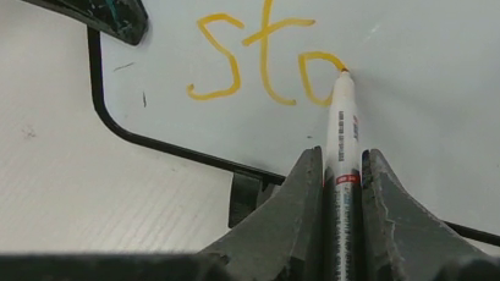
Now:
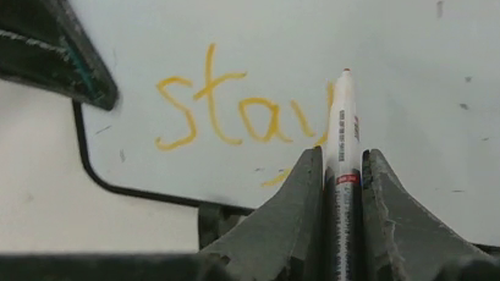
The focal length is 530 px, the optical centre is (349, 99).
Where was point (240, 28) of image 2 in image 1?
out of view
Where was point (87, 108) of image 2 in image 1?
[107, 38]
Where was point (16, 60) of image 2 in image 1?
out of view
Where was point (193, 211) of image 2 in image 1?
[227, 175]
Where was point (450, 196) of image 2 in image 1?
out of view
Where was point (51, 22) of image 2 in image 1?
out of view
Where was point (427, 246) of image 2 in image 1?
on the gripper
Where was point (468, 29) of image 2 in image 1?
out of view
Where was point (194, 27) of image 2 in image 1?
out of view
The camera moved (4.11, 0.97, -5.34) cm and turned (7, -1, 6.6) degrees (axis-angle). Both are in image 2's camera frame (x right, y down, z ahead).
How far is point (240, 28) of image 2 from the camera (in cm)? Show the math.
Same point in image 1: out of view, so can't triangulate
Depth ≈ 26.5 cm
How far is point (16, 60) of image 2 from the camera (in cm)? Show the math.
Same point in image 1: out of view, so can't triangulate
Depth ≈ 26.9 cm
